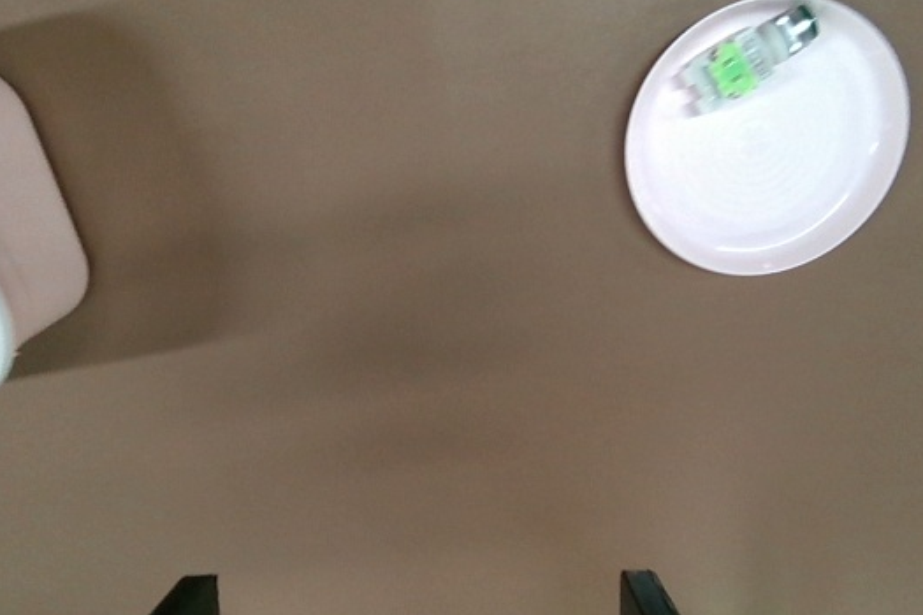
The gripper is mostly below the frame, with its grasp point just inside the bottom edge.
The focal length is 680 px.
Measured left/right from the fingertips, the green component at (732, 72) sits 19 cm to the right.
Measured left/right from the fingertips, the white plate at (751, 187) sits 22 cm to the right.
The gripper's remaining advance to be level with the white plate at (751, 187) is 33 cm.
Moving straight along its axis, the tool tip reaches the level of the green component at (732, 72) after 29 cm.
